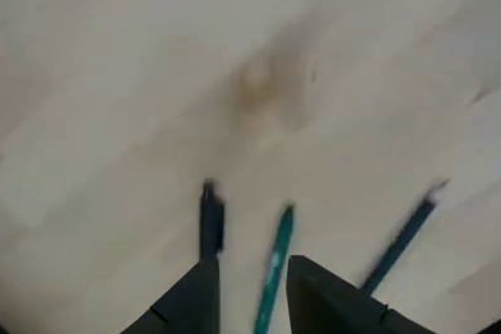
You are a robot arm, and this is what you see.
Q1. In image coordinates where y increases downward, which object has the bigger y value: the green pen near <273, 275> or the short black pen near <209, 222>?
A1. the green pen

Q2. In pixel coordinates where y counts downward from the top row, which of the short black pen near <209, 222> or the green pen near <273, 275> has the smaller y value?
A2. the short black pen

